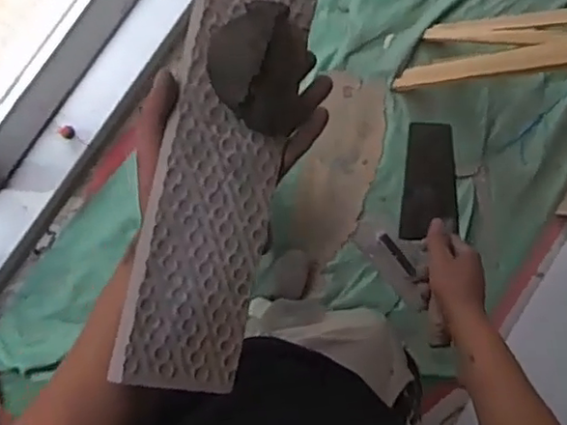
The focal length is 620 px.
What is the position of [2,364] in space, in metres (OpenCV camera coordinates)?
(-0.703, 0.383, 1.650)

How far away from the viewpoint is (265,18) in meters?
0.495

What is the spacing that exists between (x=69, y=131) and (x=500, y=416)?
1.315 meters

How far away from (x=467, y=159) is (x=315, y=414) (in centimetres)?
140.5

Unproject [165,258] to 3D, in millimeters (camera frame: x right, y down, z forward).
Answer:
(-91, 36, 501)

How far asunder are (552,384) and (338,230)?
2.288ft

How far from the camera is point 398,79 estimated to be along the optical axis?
1.747 metres

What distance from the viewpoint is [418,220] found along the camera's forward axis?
0.886 m

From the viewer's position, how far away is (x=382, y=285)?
1.712 m

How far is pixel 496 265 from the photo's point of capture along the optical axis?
5.956 ft

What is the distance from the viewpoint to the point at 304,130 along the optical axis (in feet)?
1.786

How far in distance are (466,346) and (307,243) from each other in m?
1.061

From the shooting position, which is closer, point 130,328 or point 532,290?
point 130,328

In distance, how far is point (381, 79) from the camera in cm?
174.5

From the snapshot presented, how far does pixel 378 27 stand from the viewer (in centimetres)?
172.6

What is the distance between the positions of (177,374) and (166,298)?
6.1 cm

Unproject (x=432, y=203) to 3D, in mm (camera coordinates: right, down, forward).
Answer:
(218, -13, 897)

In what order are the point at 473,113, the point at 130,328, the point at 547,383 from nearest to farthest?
the point at 130,328 < the point at 547,383 < the point at 473,113

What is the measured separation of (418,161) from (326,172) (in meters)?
0.842

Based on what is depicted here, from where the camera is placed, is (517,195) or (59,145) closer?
(59,145)

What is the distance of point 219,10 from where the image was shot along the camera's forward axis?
0.515 metres

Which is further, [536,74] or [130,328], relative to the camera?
[536,74]

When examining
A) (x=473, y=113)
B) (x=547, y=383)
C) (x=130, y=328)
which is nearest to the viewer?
(x=130, y=328)
